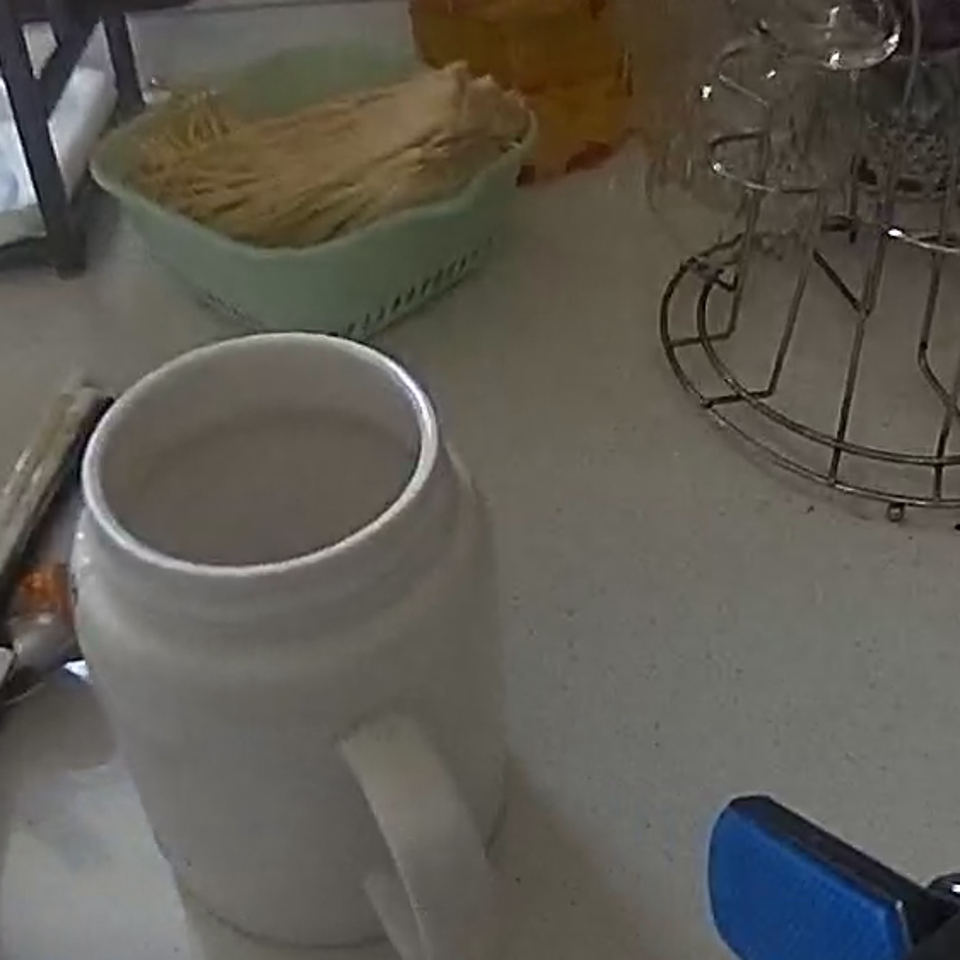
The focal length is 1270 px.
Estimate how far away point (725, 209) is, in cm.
50.0
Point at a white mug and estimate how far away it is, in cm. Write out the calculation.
Pixel: (292, 648)
Opposite edges: (89, 675), (501, 649)
Size in the image = √((501 - 89)² + (675 - 649)²) = 413 px
Physical size ≈ 8.1 cm
Depth = focal length × physical size / size in the image = 1270 × 8.1 / 413 = 24.9 cm
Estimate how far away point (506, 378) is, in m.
0.444
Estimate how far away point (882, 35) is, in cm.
35.6
